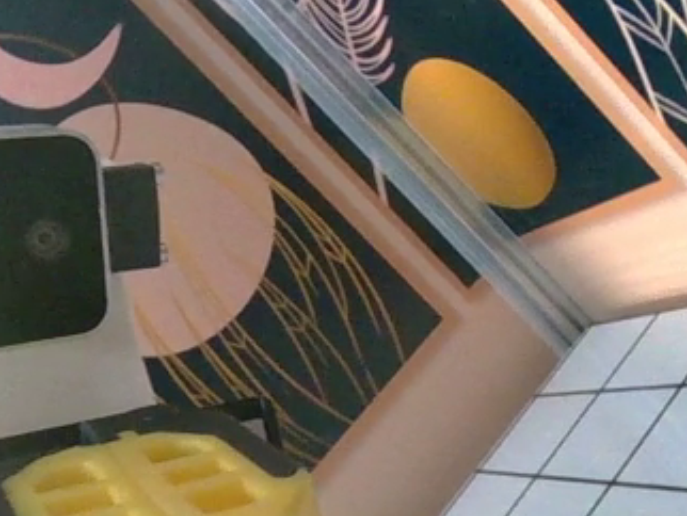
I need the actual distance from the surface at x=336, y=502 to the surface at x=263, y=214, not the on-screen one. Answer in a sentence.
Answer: I get 30 cm.
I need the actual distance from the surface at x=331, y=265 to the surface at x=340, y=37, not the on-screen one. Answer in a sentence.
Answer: I get 23 cm.
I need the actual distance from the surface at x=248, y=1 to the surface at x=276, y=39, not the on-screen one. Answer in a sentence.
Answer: I get 5 cm.
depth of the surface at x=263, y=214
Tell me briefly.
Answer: Roughly 86 cm from the viewpoint.
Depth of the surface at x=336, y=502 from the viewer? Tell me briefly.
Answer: 82 cm from the camera.
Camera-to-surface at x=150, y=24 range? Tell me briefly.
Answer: Around 86 cm.
